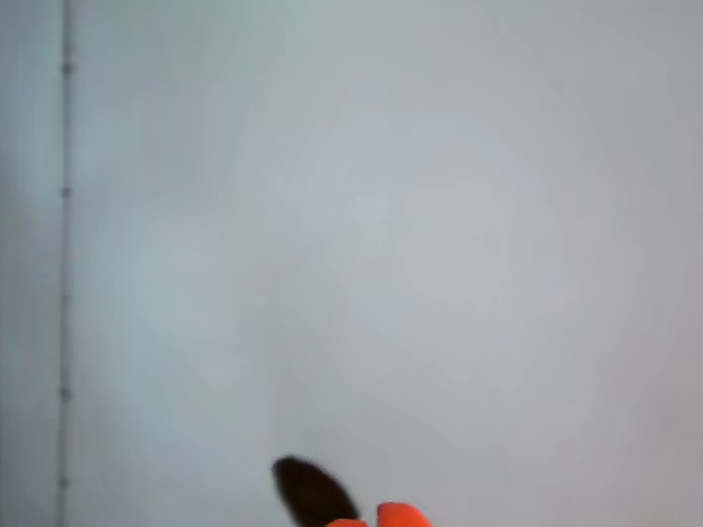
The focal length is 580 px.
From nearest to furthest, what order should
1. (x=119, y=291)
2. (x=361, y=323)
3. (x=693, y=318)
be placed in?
(x=693, y=318), (x=361, y=323), (x=119, y=291)

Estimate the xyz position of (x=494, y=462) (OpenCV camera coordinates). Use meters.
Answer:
(0.026, 0.037, 0.107)

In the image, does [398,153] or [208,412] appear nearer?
[398,153]

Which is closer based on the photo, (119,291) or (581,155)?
(581,155)

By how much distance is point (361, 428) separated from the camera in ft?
0.41

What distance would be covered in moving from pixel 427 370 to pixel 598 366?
32 millimetres

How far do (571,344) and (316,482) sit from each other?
0.07 meters

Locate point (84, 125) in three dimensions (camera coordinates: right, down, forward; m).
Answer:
(-0.076, -0.040, 0.169)

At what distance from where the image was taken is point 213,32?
0.430ft

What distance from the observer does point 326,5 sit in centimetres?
11.2

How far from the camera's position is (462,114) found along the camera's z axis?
0.326 ft

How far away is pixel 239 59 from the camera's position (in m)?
0.13

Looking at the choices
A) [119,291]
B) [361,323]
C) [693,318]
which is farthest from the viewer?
[119,291]

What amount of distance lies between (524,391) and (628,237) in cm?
3.2

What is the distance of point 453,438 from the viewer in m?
0.11

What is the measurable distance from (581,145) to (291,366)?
0.08 meters

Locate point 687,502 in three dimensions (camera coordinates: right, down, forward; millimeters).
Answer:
(51, 36, 88)

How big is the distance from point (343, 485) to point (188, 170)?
8.4cm

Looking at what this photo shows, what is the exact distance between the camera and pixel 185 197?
14.8 cm

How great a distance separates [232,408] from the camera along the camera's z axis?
151 millimetres

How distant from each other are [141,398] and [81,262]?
0.151 feet

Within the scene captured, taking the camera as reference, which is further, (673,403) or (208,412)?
(208,412)

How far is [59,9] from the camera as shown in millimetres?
167
